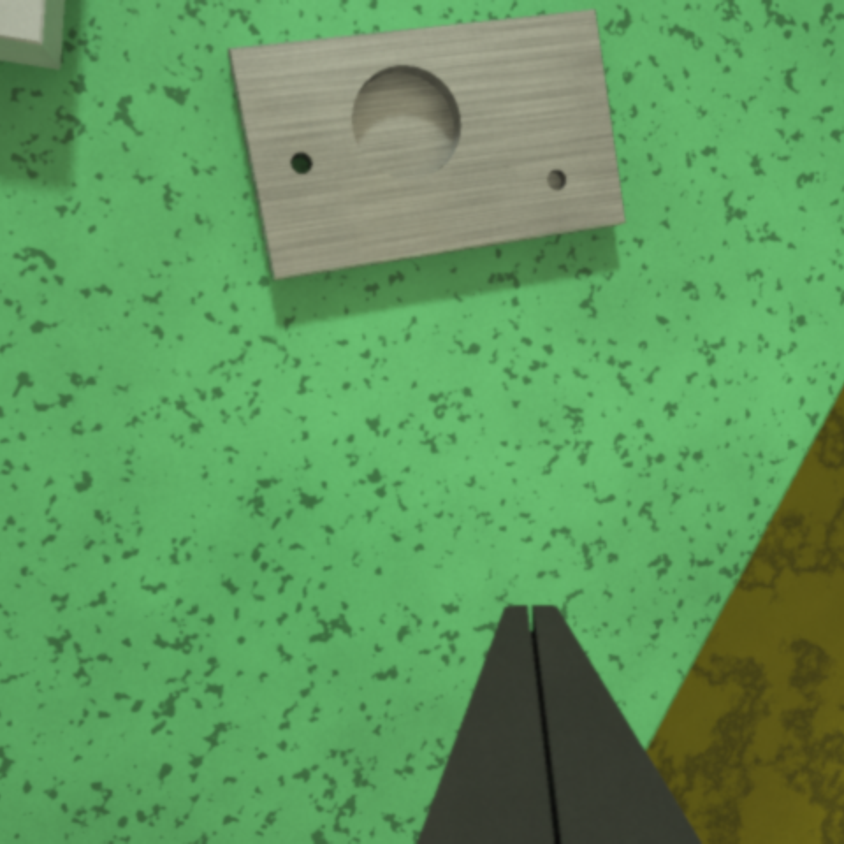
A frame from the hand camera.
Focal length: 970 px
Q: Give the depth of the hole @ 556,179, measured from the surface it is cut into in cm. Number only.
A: 0.4
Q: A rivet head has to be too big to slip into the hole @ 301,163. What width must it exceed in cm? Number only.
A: 0.5
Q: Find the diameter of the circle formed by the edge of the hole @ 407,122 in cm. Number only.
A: 2.4
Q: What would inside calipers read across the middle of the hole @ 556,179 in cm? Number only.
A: 0.5
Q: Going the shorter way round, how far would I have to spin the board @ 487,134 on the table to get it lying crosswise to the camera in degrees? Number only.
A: 10
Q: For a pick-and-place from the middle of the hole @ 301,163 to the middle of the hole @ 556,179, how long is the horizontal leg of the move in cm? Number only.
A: 5.6
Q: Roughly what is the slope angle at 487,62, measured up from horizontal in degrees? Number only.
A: 0
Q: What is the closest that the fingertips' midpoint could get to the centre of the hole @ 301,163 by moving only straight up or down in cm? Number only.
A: 8.7
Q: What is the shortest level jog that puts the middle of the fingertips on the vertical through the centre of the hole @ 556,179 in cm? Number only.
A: 8.4
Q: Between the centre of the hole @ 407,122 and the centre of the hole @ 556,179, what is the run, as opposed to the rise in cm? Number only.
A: 3.6
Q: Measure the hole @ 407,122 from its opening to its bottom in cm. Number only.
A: 0.7
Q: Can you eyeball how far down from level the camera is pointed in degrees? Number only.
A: 78
